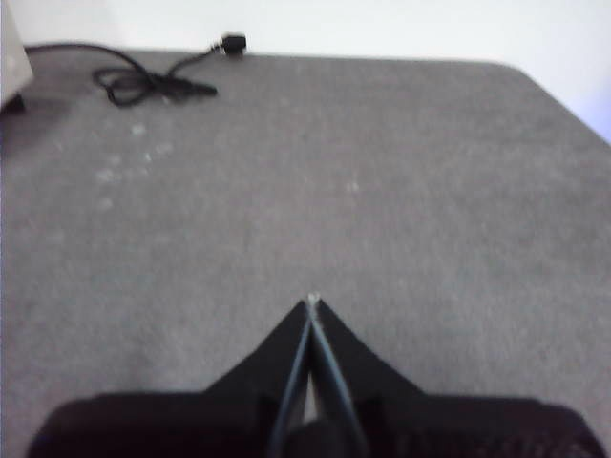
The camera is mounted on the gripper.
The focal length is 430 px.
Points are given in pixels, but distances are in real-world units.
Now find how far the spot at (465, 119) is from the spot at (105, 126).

About 0.433 m, straight-line.

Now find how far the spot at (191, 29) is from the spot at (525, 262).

About 0.589 m, straight-line.

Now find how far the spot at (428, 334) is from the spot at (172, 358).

About 0.166 m, straight-line.

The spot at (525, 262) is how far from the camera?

It's about 0.353 m away.

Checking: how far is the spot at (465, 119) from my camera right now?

0.554 m or so.

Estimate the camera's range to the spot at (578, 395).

Depth: 0.264 m.

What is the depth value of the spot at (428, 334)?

Estimated at 0.292 m.

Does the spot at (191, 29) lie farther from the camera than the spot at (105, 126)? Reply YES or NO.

YES

